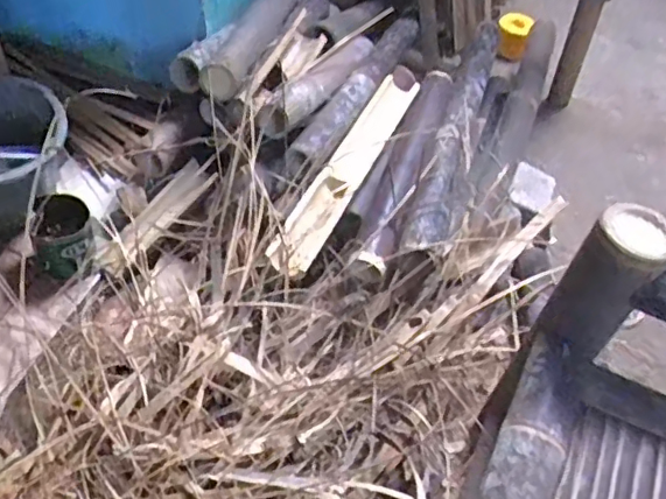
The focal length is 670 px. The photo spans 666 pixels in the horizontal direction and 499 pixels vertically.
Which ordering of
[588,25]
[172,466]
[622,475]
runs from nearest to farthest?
1. [622,475]
2. [172,466]
3. [588,25]

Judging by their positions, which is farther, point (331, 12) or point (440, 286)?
point (331, 12)

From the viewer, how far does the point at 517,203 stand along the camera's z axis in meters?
1.322

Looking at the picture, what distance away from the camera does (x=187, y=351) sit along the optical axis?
929 millimetres

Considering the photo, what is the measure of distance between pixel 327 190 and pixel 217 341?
31.0 centimetres

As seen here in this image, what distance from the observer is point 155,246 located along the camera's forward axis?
3.481ft

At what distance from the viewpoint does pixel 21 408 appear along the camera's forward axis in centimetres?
97.2

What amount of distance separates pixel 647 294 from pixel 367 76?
26.40 inches

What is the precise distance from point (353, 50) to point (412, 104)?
0.146 m

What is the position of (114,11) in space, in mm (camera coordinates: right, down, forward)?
(-386, -423, 1173)

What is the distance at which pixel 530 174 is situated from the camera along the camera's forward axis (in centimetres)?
133.1

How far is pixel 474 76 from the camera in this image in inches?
51.48

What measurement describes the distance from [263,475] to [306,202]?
42.2 centimetres

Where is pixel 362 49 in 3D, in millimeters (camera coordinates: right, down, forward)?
(53, -370, 1250)

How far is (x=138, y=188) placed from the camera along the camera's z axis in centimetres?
111.4

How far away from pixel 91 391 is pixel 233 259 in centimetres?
28.5

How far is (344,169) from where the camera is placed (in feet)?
3.575

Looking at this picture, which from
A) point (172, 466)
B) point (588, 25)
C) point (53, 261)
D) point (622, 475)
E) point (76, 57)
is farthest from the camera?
point (588, 25)

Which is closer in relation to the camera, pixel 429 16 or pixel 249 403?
pixel 249 403

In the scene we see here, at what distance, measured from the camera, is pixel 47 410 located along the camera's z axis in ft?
3.032

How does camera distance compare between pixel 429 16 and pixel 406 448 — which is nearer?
pixel 406 448

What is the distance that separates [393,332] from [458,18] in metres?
0.857

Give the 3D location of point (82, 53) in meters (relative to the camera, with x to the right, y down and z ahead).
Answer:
(-0.466, -0.366, 1.228)
